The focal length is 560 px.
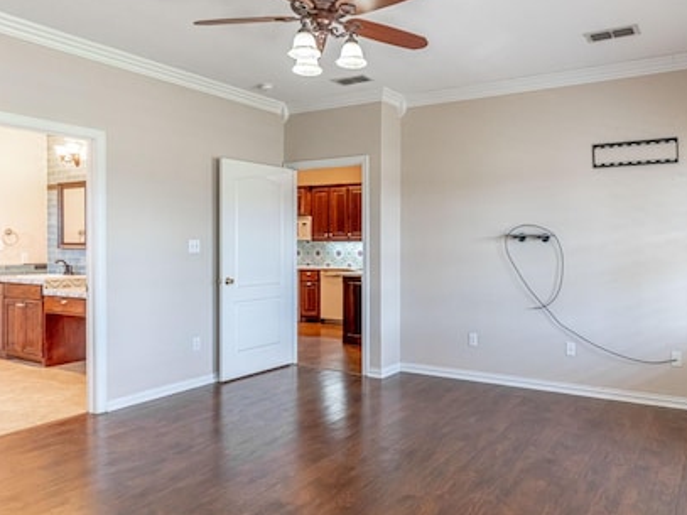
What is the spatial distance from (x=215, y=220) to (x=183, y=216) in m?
0.35

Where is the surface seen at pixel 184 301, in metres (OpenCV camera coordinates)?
(-1.37, 0.38, 5.20)

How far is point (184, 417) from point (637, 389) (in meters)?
3.55

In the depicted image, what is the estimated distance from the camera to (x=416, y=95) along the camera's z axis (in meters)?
5.43

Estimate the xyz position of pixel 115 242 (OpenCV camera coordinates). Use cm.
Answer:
(-175, -12, 464)

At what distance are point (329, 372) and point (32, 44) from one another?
366 cm

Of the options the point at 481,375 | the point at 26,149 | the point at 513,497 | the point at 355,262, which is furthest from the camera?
the point at 355,262

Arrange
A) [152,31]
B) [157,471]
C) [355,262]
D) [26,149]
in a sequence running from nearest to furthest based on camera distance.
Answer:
[157,471], [152,31], [26,149], [355,262]

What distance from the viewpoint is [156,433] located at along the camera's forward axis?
4.08 meters

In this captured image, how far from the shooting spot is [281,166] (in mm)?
6090

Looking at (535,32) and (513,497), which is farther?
(535,32)

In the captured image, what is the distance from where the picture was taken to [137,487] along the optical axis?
320 cm

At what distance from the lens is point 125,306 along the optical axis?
472cm

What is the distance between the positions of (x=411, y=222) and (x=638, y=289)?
2.24 metres

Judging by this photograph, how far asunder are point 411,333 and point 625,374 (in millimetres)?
2058

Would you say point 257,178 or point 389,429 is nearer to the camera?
point 389,429

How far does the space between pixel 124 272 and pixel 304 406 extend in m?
1.78

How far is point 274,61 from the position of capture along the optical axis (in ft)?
15.1

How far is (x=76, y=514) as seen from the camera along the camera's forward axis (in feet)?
9.61

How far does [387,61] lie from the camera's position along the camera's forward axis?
4494 mm

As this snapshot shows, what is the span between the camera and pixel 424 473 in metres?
3.20

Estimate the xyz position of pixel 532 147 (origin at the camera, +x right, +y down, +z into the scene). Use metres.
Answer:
(1.70, -0.98, 4.83)
